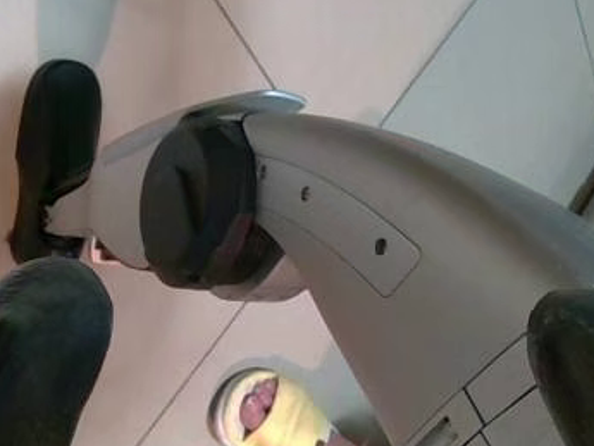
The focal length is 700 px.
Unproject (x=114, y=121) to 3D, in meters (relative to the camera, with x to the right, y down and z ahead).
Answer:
(-0.173, -0.095, 0.662)

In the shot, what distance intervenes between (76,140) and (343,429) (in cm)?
55.0

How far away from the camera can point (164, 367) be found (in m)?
0.76

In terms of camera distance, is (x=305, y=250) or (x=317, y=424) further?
(x=317, y=424)

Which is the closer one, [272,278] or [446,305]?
[446,305]

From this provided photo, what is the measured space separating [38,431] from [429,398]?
0.455 ft

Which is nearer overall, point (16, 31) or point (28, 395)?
point (28, 395)

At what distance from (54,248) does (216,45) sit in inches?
9.99

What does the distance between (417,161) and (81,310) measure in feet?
0.53

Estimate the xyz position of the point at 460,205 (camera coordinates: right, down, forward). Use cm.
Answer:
(4.7, -0.5, 20.6)

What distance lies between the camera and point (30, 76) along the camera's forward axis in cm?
60.1

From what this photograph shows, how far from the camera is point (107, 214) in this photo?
0.42 m

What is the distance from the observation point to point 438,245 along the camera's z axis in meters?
0.20

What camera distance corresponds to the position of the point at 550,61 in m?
1.04

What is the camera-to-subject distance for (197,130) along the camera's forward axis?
0.998ft

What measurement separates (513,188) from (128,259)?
23.0 cm

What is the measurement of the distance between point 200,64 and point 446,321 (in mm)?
552

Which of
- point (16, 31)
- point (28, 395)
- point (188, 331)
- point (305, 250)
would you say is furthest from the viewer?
point (188, 331)

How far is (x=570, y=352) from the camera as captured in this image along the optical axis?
3.72 inches

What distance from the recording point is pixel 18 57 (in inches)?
23.25

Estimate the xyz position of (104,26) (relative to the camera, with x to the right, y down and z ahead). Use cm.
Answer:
(-17.2, -17.4, 62.2)

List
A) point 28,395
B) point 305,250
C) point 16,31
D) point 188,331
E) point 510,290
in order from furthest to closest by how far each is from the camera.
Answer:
1. point 188,331
2. point 16,31
3. point 305,250
4. point 510,290
5. point 28,395

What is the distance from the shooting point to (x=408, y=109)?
88.4 cm
